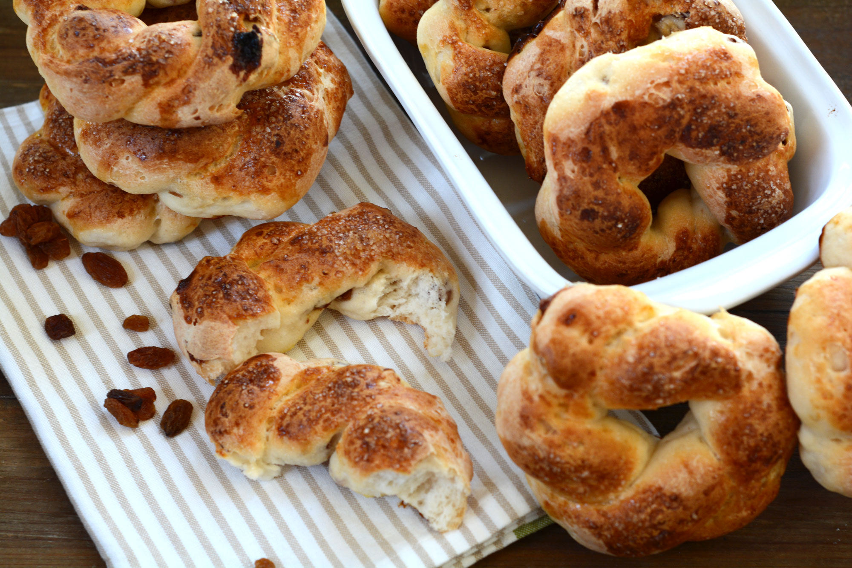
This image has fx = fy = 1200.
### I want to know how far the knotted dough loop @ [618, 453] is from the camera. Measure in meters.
Close to 0.430m.

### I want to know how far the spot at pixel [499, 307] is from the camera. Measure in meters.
Close to 0.520m.

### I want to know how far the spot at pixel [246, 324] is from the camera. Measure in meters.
Close to 0.482m.

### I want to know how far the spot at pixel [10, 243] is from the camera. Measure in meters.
Close to 0.532m.

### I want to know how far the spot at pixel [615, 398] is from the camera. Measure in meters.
Close to 0.422m.

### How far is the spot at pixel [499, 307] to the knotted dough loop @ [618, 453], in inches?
~4.3in

